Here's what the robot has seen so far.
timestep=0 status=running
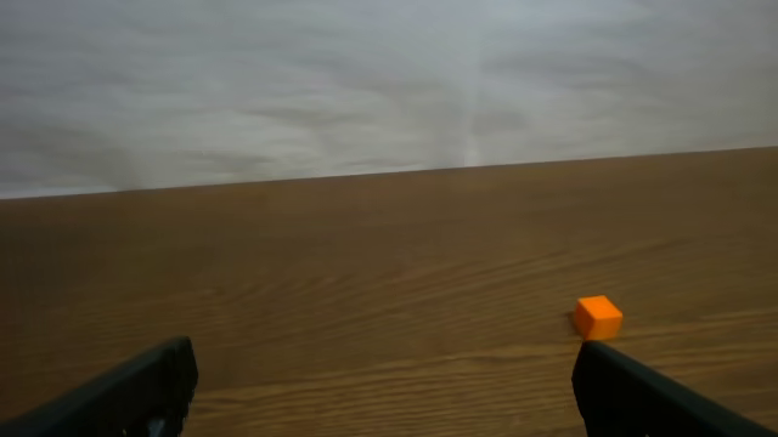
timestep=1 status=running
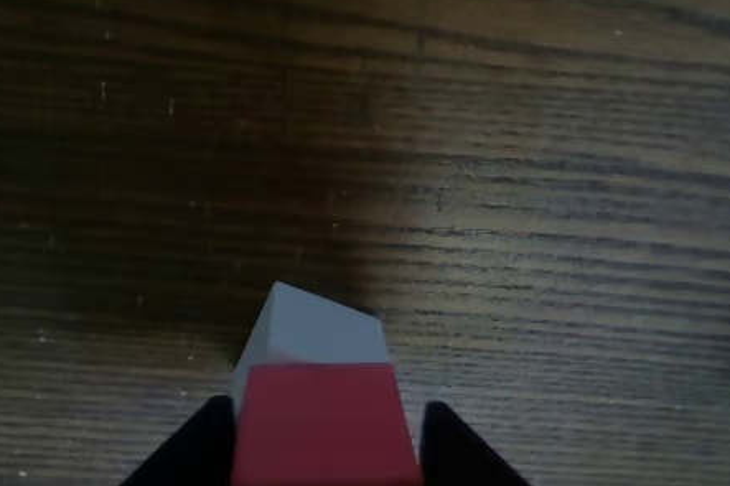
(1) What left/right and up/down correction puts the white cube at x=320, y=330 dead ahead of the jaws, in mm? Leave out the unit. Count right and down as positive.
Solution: (-2, -9)
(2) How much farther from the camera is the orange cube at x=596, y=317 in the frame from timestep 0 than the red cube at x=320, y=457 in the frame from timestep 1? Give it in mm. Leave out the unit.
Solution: 248
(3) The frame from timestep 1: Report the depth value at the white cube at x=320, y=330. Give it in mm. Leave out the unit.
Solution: 109
